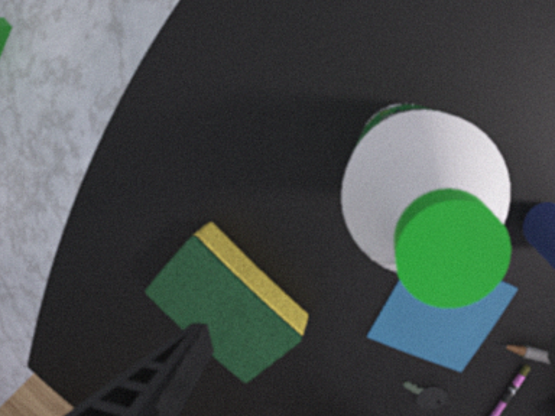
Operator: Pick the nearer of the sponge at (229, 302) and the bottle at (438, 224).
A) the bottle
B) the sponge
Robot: A)
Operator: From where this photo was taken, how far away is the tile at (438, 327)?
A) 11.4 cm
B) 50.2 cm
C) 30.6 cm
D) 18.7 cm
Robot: C)
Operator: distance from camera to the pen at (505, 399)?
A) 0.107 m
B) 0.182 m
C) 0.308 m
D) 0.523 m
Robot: C)
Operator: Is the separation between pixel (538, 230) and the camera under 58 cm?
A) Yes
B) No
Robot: A)
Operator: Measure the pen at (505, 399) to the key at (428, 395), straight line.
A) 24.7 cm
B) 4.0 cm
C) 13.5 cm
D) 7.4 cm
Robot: D)
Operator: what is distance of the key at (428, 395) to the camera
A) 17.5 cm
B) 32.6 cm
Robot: B)
